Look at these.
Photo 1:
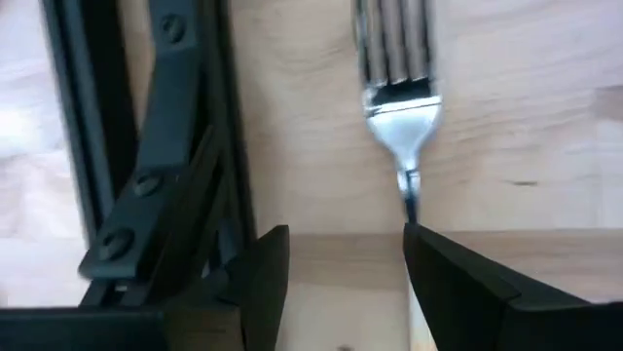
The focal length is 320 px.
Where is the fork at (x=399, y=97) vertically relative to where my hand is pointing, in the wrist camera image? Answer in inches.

Up: 1.8 inches.

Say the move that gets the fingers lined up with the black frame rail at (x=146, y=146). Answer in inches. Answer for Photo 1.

Left: 2.2 inches, up: 1.3 inches.

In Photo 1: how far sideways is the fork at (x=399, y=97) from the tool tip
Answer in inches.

Right: 0.7 inches.

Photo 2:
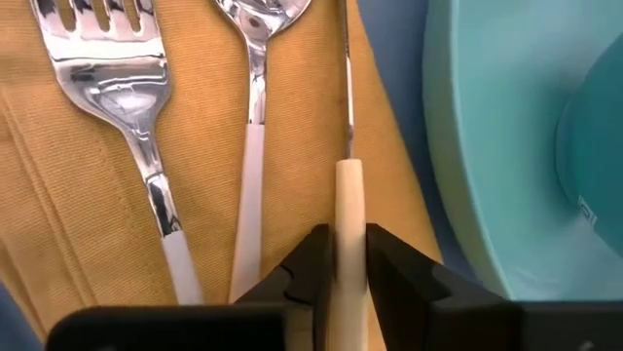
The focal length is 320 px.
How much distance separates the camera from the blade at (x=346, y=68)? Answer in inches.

4.2 inches.

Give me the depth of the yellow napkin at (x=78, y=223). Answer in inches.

3.0 inches.

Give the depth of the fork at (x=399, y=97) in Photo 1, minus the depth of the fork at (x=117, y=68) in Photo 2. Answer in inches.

1.1 inches.

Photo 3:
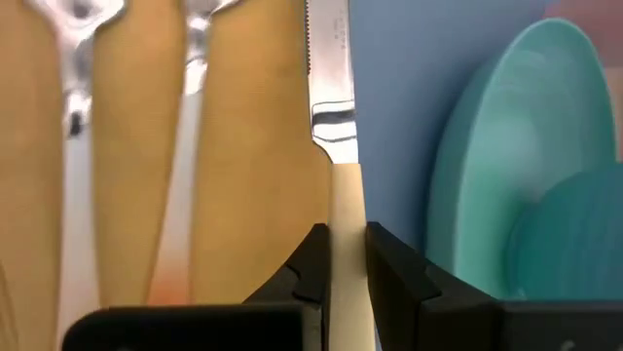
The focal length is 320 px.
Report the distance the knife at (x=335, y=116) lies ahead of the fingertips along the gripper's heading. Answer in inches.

0.4 inches.

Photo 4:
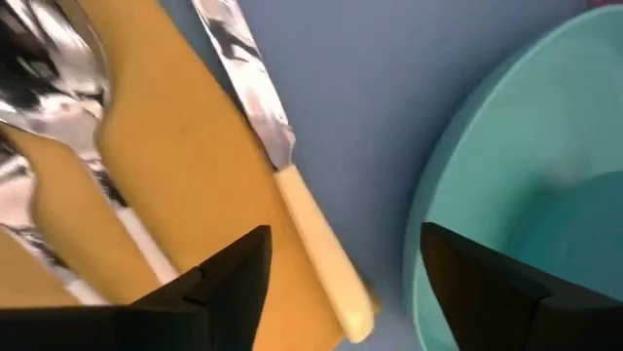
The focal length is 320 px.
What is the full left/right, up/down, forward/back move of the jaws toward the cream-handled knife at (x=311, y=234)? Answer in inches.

Left: 0.4 inches, down: 0.6 inches, forward: 1.1 inches.

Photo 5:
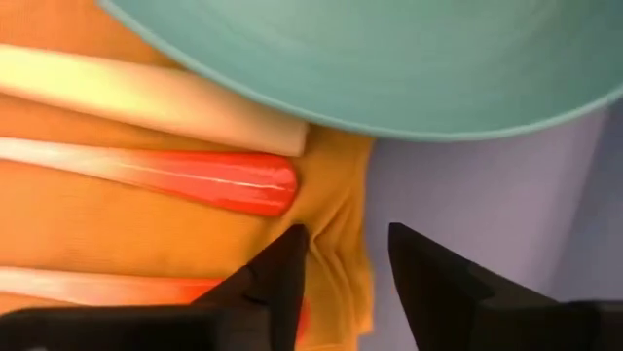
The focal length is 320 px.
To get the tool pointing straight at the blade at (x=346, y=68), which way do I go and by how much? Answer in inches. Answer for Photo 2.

Right: 0.0 inches, up: 2.1 inches.

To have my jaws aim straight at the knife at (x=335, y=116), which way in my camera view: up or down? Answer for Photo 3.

Up.

